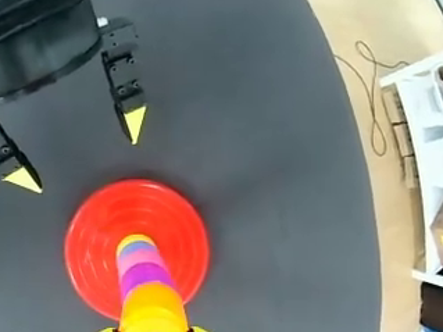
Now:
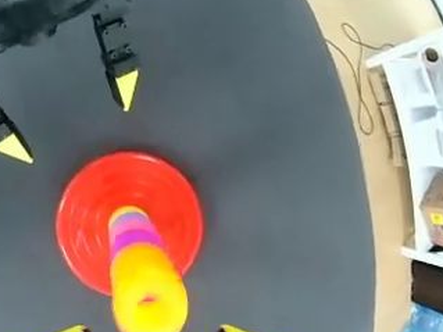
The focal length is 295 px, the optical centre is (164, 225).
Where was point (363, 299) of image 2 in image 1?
[367, 326]
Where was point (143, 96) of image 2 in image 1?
[151, 128]
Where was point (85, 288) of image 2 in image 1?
[90, 309]
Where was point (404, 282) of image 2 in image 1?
[413, 305]
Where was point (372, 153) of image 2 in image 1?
[384, 175]
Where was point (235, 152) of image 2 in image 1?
[242, 181]
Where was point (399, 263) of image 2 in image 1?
[408, 285]
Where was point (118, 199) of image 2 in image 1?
[126, 226]
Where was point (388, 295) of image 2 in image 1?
[395, 318]
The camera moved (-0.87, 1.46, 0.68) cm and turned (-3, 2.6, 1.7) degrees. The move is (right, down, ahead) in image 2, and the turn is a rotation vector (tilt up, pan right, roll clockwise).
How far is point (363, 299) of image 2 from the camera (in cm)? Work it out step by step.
In image 1: (367, 326)
Lens distortion: too large to triangulate
Estimated depth ≈ 41.1 cm
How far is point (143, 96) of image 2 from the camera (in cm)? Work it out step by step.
In image 1: (151, 128)
Lens distortion: too large to triangulate
Estimated depth ≈ 33.2 cm
